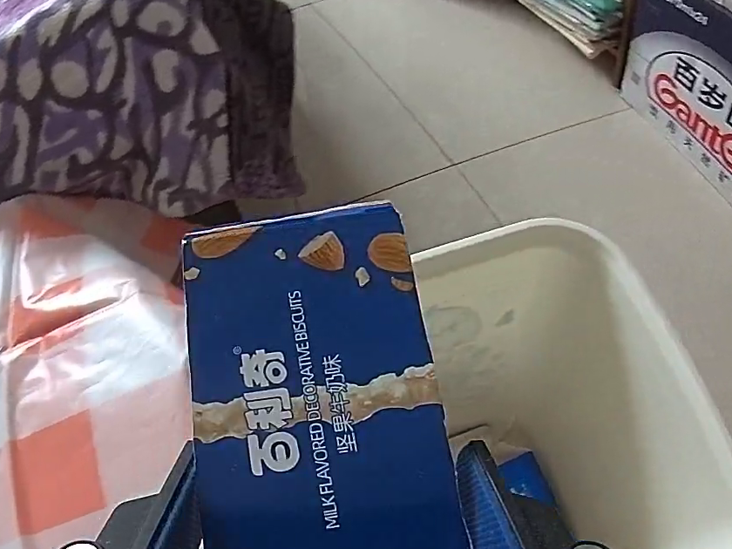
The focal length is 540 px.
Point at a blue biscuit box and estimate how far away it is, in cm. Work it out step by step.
Pixel: (325, 466)
Opposite edges: (194, 434), (438, 394)
Span in pixels = √((438 - 194)² + (434 - 394)²) = 247 px
Physical span ≈ 5.2 cm
Distance = focal length · physical span / span in pixels = 540 · 5.2 / 247 = 11.4 cm
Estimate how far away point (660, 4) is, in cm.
51.3
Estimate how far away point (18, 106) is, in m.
0.369
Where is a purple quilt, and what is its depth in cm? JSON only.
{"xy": [107, 61], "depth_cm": 36.8}
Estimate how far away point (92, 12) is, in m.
0.357
